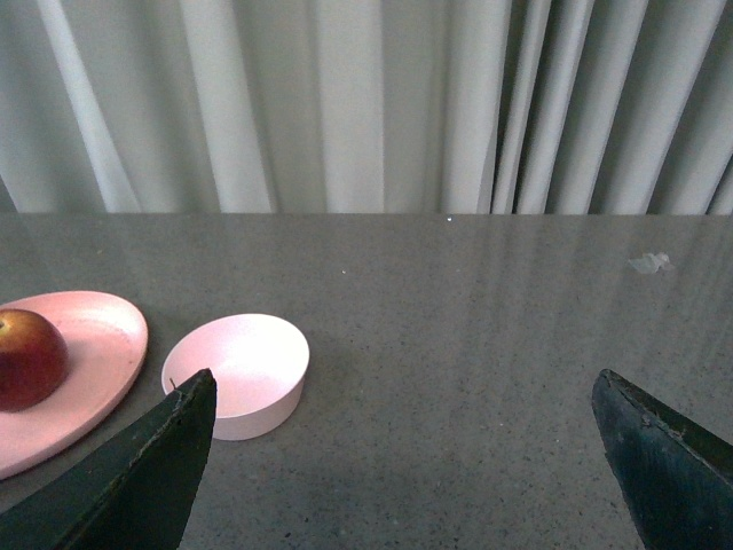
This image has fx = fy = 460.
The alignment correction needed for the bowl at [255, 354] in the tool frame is 11.5 centimetres left and 20.9 centimetres down.
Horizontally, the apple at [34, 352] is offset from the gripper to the left.
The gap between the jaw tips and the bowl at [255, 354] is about 35.7 centimetres.
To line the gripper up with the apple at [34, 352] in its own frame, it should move 28.6 centimetres left and 17.1 centimetres down.
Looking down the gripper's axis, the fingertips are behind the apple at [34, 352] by 22.0 centimetres.
